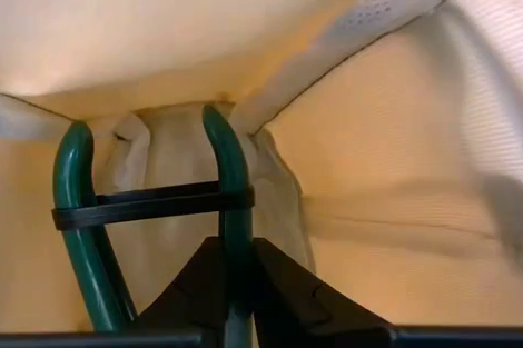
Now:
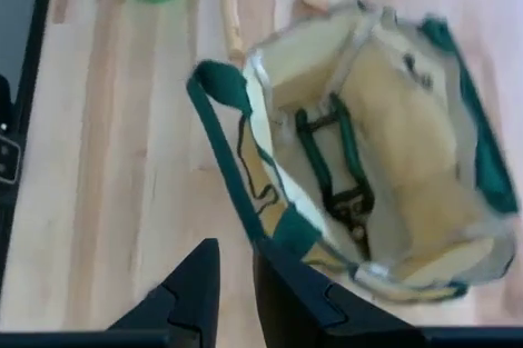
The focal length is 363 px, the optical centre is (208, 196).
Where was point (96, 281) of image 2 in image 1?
out of view
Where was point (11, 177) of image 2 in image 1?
out of view
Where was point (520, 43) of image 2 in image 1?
out of view
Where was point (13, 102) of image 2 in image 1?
out of view
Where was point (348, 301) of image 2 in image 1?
on the gripper
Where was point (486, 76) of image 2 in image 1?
out of view
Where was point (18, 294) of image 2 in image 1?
out of view
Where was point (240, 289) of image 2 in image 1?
out of view
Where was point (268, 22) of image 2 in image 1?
out of view
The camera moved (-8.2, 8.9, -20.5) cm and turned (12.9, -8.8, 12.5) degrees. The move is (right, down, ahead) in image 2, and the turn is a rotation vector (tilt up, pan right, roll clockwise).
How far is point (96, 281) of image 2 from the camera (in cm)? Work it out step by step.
Match in image 1: out of view, so can't triangulate
Depth ≈ 35.8 cm
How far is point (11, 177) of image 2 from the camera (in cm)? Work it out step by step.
Match in image 1: out of view, so can't triangulate
Depth ≈ 37.6 cm
